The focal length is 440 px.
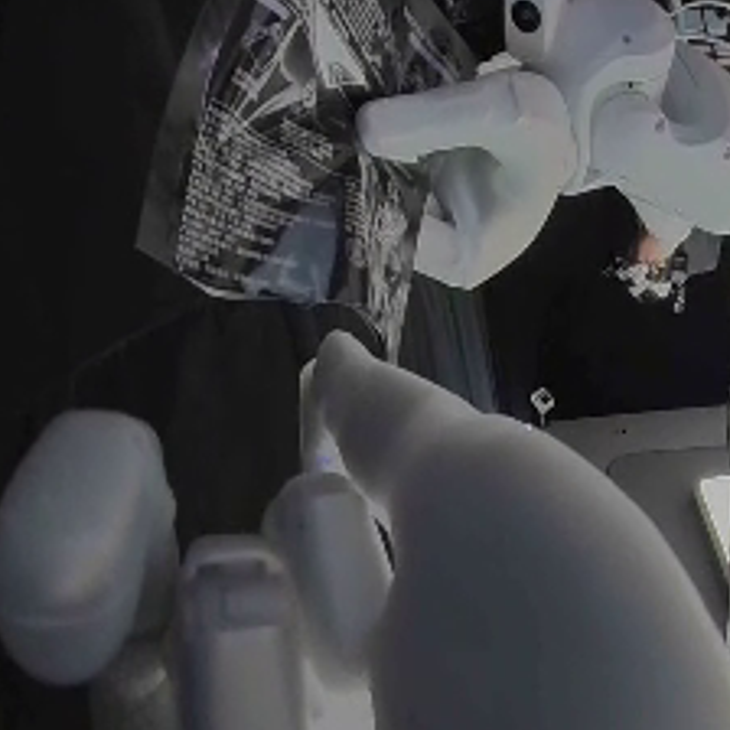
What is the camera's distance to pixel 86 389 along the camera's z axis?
509 millimetres

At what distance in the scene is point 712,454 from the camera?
2.053m

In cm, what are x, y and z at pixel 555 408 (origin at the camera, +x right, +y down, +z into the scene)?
(132.9, 21.3, 287.3)

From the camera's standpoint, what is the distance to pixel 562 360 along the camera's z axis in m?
2.806

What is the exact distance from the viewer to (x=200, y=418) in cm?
67.7

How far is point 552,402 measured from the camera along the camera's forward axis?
284.8 centimetres

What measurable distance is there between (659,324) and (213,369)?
283.4 centimetres

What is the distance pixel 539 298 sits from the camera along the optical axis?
2.780 m

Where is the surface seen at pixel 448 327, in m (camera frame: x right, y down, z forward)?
(0.370, -0.141, 1.964)

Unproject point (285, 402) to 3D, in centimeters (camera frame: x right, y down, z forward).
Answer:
(-15.9, 5.7, 87.5)

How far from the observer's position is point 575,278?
8.772 ft

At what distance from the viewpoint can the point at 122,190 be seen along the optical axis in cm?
58.8

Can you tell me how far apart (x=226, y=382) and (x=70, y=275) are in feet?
0.990

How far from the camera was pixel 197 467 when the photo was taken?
25.83 inches
